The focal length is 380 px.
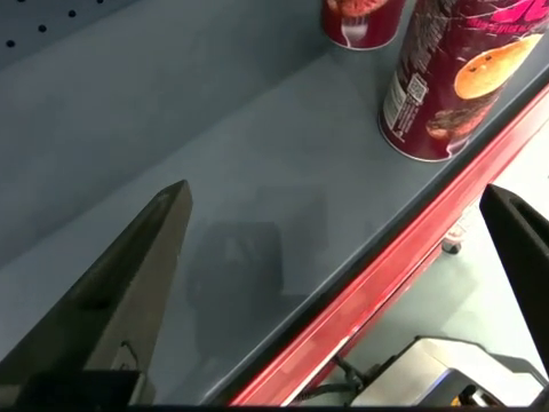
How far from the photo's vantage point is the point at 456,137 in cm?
23.0

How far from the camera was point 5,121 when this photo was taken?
0.907 ft

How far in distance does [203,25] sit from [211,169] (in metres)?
0.143

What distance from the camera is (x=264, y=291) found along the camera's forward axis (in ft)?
0.696

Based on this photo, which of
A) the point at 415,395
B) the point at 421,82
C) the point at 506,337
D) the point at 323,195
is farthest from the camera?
the point at 506,337

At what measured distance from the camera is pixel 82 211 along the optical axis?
24.2 cm

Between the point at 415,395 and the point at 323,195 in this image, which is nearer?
the point at 323,195

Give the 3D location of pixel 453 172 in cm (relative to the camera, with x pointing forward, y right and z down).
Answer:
(24.6, 12.3, -2.3)

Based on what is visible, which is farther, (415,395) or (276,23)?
(415,395)

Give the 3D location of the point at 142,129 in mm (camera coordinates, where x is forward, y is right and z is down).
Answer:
(269, -91, -52)

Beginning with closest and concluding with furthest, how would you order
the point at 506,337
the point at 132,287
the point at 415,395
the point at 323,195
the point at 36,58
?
the point at 132,287 < the point at 323,195 < the point at 36,58 < the point at 415,395 < the point at 506,337

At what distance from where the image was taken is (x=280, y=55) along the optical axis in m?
0.299

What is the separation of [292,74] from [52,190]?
0.183 metres

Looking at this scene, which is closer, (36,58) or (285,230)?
(285,230)

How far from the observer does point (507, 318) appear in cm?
108.8

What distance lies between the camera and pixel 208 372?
193 millimetres

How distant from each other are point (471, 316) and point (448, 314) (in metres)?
0.075

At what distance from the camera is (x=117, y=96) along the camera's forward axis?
28.4cm

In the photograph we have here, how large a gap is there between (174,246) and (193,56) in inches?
9.18

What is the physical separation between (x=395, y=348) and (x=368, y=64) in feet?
3.154

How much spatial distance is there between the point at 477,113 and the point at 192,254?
0.188m

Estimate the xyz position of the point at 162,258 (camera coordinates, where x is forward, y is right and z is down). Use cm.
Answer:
(10.2, -2.9, 1.4)

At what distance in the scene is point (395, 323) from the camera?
1.074 m
